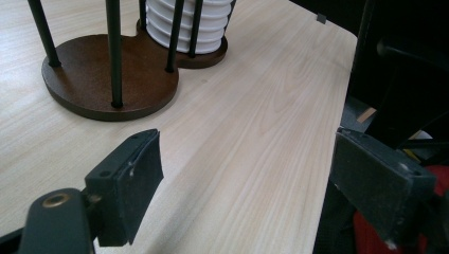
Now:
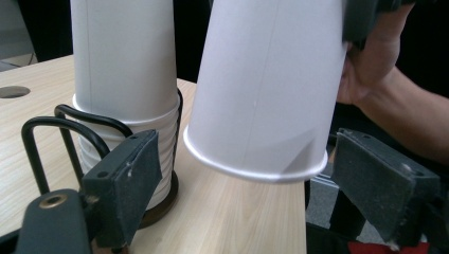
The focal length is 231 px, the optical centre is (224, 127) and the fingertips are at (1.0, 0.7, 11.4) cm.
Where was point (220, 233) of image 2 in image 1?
[261, 94]
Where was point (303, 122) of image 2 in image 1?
out of view
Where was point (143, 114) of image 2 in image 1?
out of view
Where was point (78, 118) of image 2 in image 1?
out of view
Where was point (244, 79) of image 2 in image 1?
out of view
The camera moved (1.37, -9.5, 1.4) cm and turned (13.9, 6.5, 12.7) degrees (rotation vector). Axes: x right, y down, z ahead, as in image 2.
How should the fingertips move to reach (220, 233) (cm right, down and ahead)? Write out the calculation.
Same point in image 1: (261, 94)
Lens distortion: small
Without the rotation = (261, 94) rotated by (-13.9, -6.5, -12.7) degrees = (233, 146)
Parallax in y = 146 − 233 = -87 px
Pixels from centre = 146 − 127 = 19 px
Depth = (focal length × move down − pixels from centre × move ahead) ÷ parallax = (231 × (-9.5) − 19 × 1.4) ÷ (-87) = (-2194.5 − 26.6) ÷ (-87) = -2221.1 ÷ (-87) = 25.5 cm
Right of the camera = (x − centre x) × depth ÷ focal length = (220 − 224) × 25.5 ÷ 231 = -0.4 cm
Down from the camera = (y − centre y) × depth ÷ focal length = (233 − 127) × 25.5 ÷ 231 = 11.7 cm
Offset = (right, down, depth) − fingertips = (-0.4, 11.7, 25.5) − (1.0, 0.7, 11.4) = (-1.4, 11.0, 14.1) cm
Between the fingers? no
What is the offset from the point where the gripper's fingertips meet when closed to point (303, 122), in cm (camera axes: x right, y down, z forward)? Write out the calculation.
Same point in image 1: out of view, so can't triangulate
Depth ≈ 10.2 cm
Right of the camera = (x − centre x) × depth ÷ focal length = (303 − 224) × 10.2 ÷ 231 = 3.5 cm
Down from the camera = (y − centre y) × depth ÷ focal length = (122 − 127) × 10.2 ÷ 231 = -0.2 cm
Offset = (right, down, depth) − fingertips = (3.5, -0.2, 10.2) − (1.0, 0.7, 11.4) = (2.5, -0.9, -1.2) cm
Between the fingers? maybe
